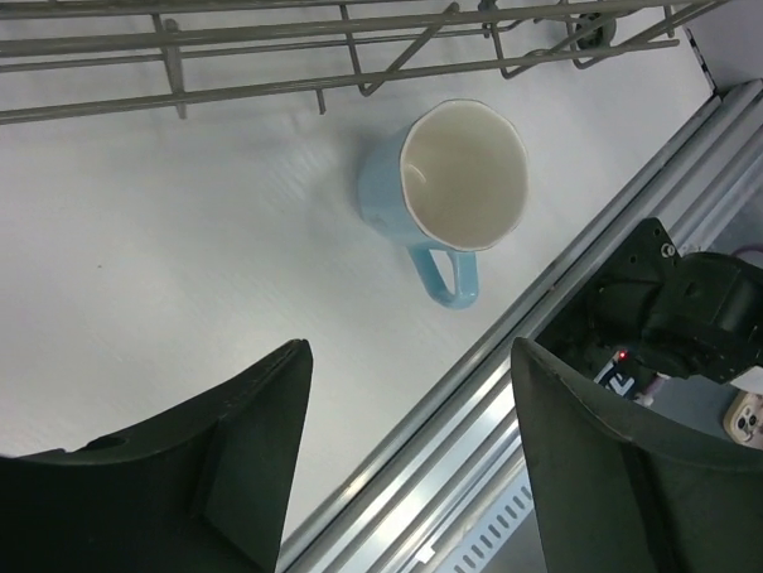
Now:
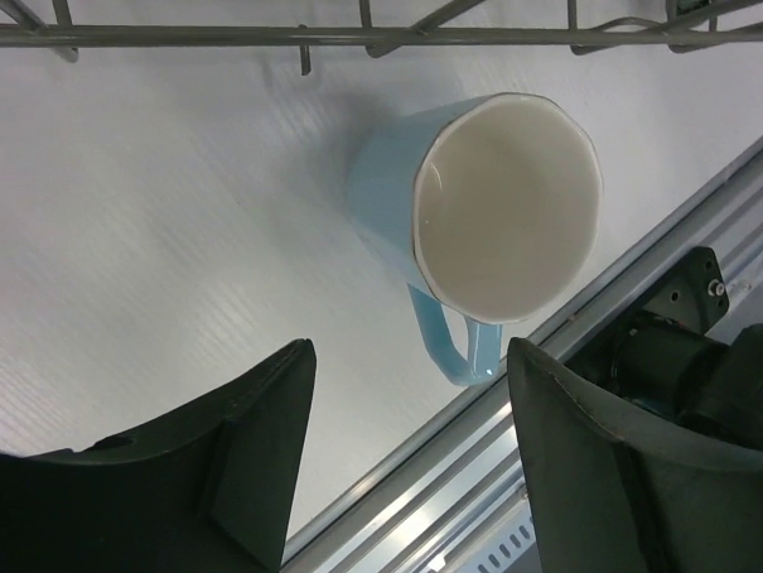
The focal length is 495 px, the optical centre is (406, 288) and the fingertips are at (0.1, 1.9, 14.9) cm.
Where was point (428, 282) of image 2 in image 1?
[420, 228]
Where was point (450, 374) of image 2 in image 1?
[445, 302]
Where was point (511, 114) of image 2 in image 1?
[456, 113]
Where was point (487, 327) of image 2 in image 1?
[465, 255]
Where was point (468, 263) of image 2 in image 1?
[449, 223]
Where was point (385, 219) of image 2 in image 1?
[387, 194]
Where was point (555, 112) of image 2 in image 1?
[483, 108]
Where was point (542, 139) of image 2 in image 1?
[481, 128]
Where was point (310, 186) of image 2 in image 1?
[333, 195]
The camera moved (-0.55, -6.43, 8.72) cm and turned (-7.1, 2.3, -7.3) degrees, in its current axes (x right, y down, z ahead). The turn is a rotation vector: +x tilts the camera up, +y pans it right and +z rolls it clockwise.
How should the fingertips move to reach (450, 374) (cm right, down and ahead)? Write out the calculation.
Match in image 1: (445, 302)
Lens distortion: small
Without the rotation = (445, 302) rotated by (7.1, -2.3, 7.3) degrees = (427, 244)
Disparity in y = 244 - 374 = -130 px
Pixels from centre = 244 - 288 = -44 px
Depth = (focal length × move down - pixels from centre × move ahead) / disparity = (495 × (-6.43) - (-44) × 8.72) / (-130) = (-3182.85 - (-383.68)) / (-130) = -2799.17 / (-130) = 21.5 cm
Right of the camera = (x - centre x) × depth / focal length = (450 - 406) × 21.5 / 495 = 1.9 cm
Down from the camera = (y - centre y) × depth / focal length = (374 - 288) × 21.5 / 495 = 3.7 cm
Offset = (right, down, depth) - fingertips = (1.9, 3.7, 21.5) - (0.1, 1.9, 14.9) = (1.8, 1.8, 6.6) cm
Would the fingertips close on that exact spot? no
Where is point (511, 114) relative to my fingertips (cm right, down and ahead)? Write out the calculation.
Match in image 1: (456, 113)
Lens distortion: small
Without the rotation = (456, 113) rotated by (7.1, -2.3, 7.3) degrees = (465, 49)
Disparity in y = 49 - 114 = -65 px
Pixels from centre = 49 - 288 = -239 px
Depth = (focal length × move down - pixels from centre × move ahead) / disparity = (495 × (-6.43) - (-239) × 8.72) / (-65) = (-3182.85 - (-2084.08)) / (-65) = -1098.77 / (-65) = 16.9 cm
Right of the camera = (x - centre x) × depth / focal length = (511 - 406) × 16.9 / 495 = 3.6 cm
Down from the camera = (y - centre y) × depth / focal length = (114 - 288) × 16.9 / 495 = -5.9 cm
Offset = (right, down, depth) - fingertips = (3.6, -5.9, 16.9) - (0.1, 1.9, 14.9) = (3.5, -7.8, 2.0) cm
Would the fingertips close on that exact spot? no
